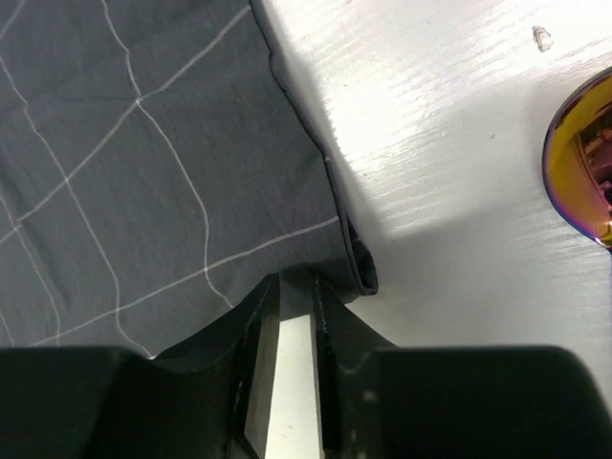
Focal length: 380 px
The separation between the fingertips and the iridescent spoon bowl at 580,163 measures 100 millimetres.
